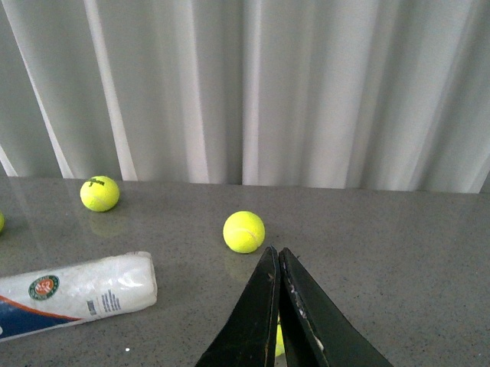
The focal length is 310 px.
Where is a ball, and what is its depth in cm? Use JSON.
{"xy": [99, 191], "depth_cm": 57.3}
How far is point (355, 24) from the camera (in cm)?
52.2
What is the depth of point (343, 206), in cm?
64.3
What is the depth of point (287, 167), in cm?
70.3
